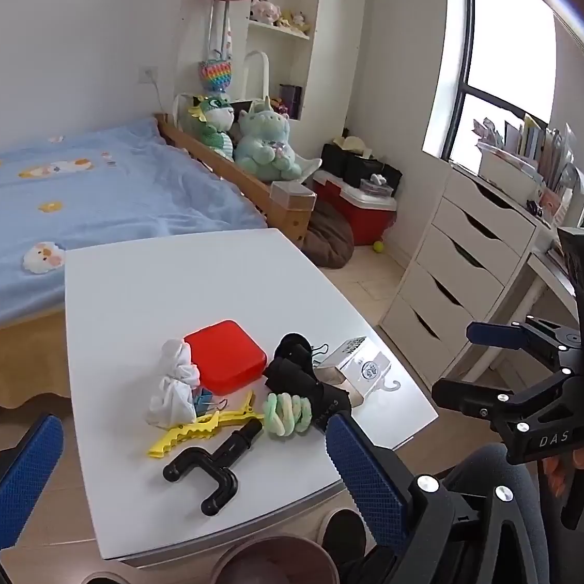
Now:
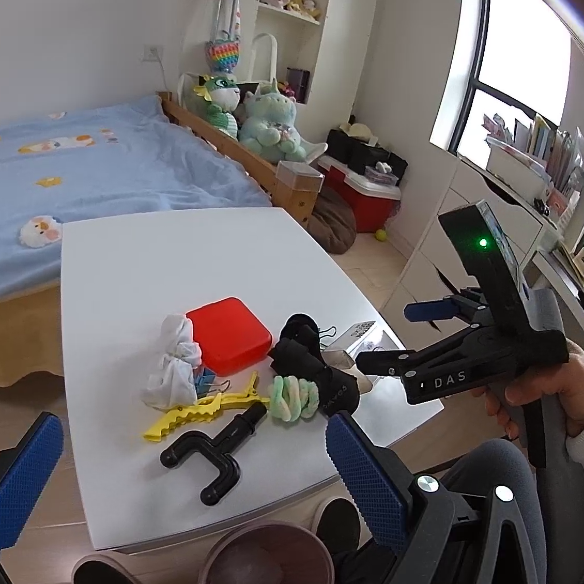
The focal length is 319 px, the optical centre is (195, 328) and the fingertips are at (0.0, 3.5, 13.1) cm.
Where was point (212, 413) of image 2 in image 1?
[210, 430]
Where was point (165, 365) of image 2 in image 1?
[165, 386]
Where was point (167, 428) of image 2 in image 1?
[169, 445]
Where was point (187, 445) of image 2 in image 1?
[188, 460]
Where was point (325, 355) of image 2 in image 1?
[317, 372]
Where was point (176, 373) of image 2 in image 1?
[176, 394]
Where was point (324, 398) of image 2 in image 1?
[316, 412]
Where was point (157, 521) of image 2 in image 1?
[162, 531]
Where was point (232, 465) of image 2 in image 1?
[231, 478]
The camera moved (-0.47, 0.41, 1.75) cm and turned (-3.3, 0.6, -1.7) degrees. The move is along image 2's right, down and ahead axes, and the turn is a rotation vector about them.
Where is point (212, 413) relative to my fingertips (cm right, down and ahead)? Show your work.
Same point in image 1: (210, 430)
Lens distortion: small
With the camera's turn undone = (210, 430) rotated by (3.3, -0.6, 1.7) degrees = (204, 410)
Parallax in x = 204 - 212 = -8 px, too small to triangulate
Depth by eye ≈ 22.1 cm
Right of the camera = (x - centre x) · depth / focal length = (212 - 195) · 22.1 / 319 = 1.2 cm
Down from the camera = (y - centre y) · depth / focal length = (413 - 328) · 22.1 / 319 = 5.9 cm
From the fingertips = (right, down, depth) - fingertips = (1.2, 5.9, 22.1) - (0.0, 3.5, 13.1) = (1.2, 2.4, 9.0) cm
Between the fingers? no
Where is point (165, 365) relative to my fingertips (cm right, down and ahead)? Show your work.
Same point in image 1: (165, 386)
Lens distortion: small
With the camera's turn undone = (165, 386) rotated by (3.3, -0.6, 1.7) degrees = (160, 366)
Parallax in x = 160 - 165 = -5 px, too small to triangulate
Depth by eye ≈ 22.3 cm
Right of the camera = (x - centre x) · depth / focal length = (165 - 195) · 22.3 / 319 = -2.1 cm
Down from the camera = (y - centre y) · depth / focal length = (365 - 328) · 22.3 / 319 = 2.6 cm
From the fingertips = (right, down, depth) - fingertips = (-2.1, 2.6, 22.3) - (0.0, 3.5, 13.1) = (-2.1, -0.9, 9.2) cm
Between the fingers? no
